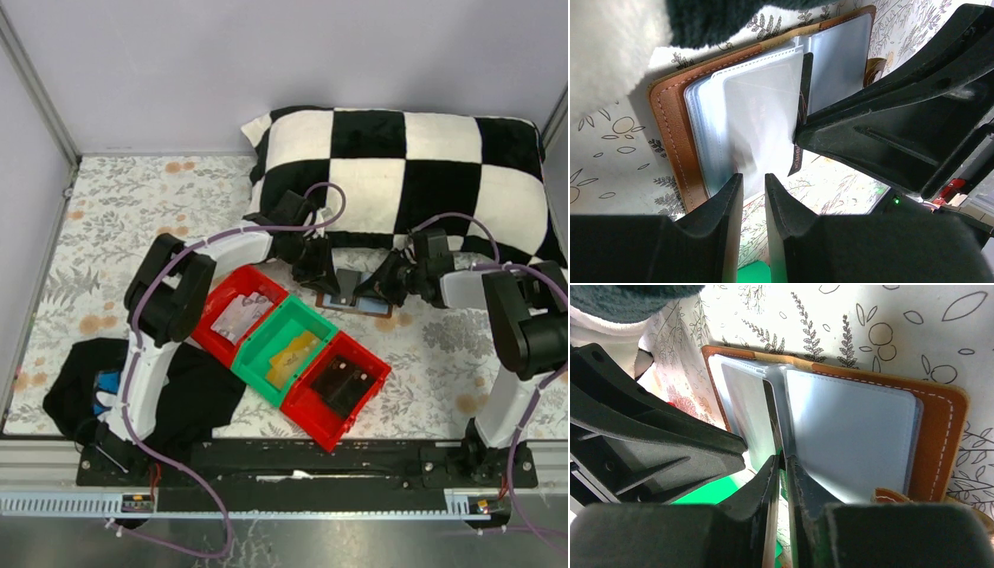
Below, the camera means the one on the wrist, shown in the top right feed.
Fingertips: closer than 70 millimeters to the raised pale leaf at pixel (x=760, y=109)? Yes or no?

yes

